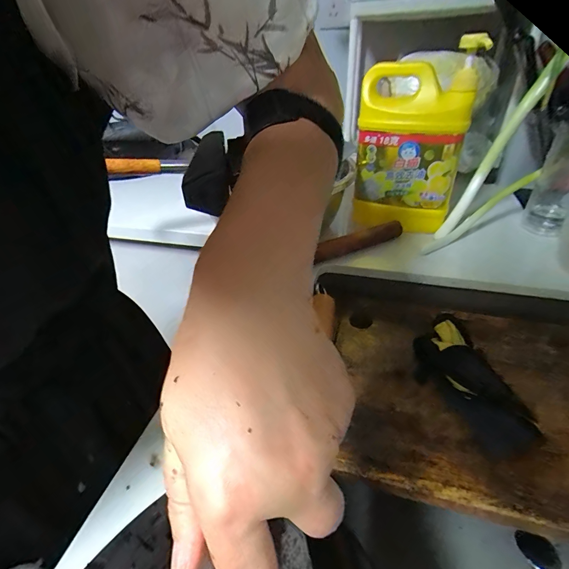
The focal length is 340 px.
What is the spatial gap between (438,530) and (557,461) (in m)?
0.15

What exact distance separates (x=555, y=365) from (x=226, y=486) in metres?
0.42

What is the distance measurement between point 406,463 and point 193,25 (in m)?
0.35

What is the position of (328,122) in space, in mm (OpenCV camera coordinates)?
(27, -98, 204)

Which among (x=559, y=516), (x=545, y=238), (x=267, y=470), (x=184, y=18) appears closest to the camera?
(x=267, y=470)

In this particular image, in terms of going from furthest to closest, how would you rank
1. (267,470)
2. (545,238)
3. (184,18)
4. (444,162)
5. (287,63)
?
(545,238) > (444,162) > (287,63) > (184,18) > (267,470)

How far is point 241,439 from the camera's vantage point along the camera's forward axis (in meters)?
0.12

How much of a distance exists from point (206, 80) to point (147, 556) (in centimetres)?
24.3

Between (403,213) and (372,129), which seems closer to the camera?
(372,129)

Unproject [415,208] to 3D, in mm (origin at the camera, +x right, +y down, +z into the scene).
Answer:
(195, -113, 503)

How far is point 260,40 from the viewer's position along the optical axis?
179mm

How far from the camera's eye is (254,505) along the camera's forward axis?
112mm

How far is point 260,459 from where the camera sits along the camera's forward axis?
113mm

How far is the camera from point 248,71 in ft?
0.61

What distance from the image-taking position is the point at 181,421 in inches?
4.88

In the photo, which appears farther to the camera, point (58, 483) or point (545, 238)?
point (545, 238)

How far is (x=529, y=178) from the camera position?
0.51 metres

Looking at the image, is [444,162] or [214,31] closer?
[214,31]

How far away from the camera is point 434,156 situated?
17.65 inches

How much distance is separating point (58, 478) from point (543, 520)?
1.297 ft

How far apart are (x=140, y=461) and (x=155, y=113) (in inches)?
9.80

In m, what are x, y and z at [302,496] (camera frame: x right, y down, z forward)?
(0.006, 0.074, 0.118)

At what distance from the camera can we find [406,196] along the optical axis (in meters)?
0.49
